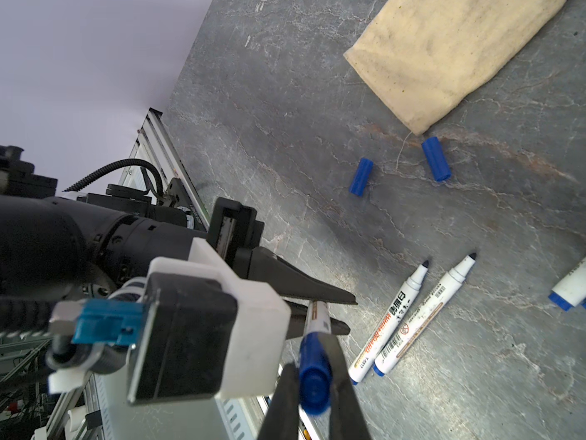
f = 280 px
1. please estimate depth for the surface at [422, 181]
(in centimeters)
~24.1 cm
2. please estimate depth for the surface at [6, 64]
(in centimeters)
~49.2 cm
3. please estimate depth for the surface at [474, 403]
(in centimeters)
~19.8 cm
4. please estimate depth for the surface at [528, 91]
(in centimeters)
~19.7 cm
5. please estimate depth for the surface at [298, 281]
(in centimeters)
~18.1 cm
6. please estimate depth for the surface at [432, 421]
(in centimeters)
~21.6 cm
